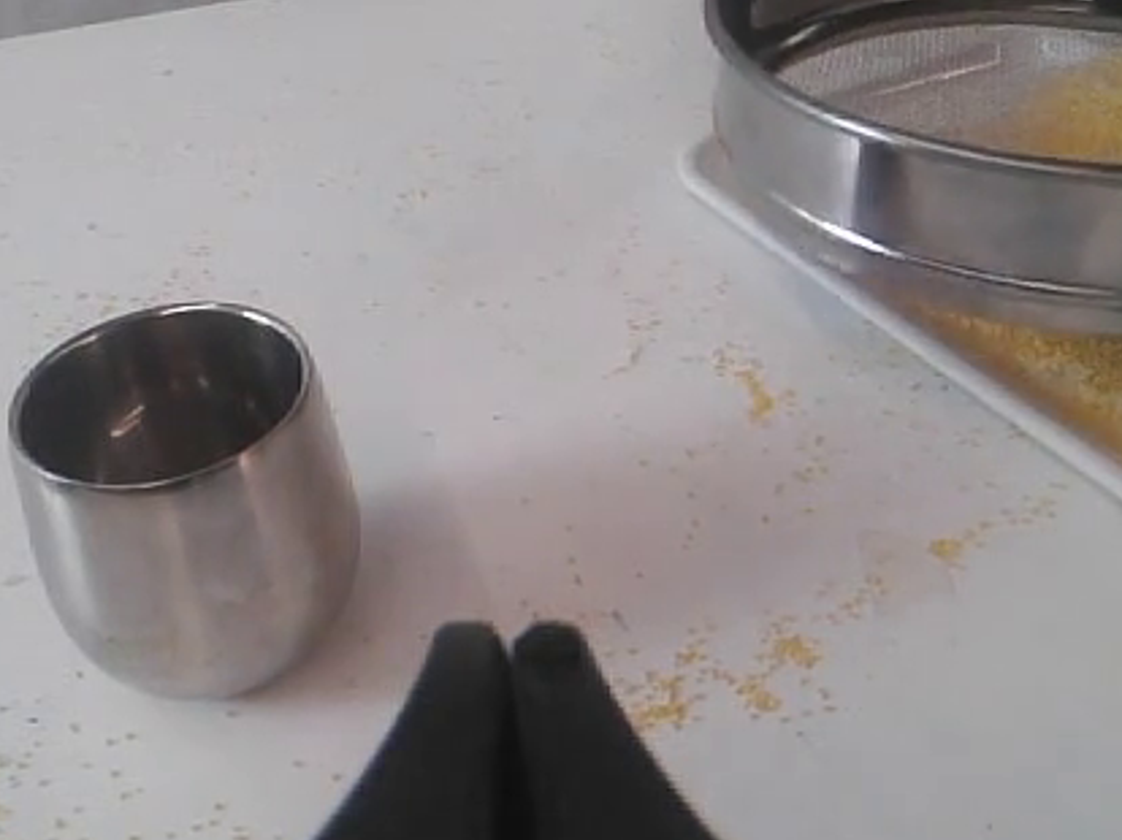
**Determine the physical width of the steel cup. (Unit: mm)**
Approx. 69 mm.

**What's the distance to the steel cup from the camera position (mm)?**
Approx. 265 mm.

